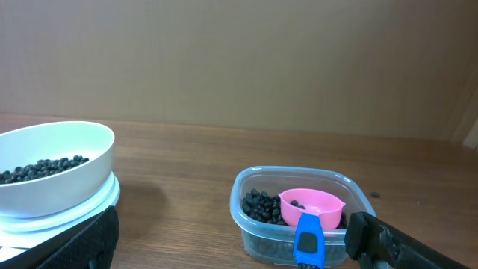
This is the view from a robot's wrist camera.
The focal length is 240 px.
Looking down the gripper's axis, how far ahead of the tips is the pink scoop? Roughly 181 millimetres
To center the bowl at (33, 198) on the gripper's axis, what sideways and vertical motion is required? Left 215 millimetres; down 96 millimetres
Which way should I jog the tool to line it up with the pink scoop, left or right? Right
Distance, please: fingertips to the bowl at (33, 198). Roughly 268 millimetres
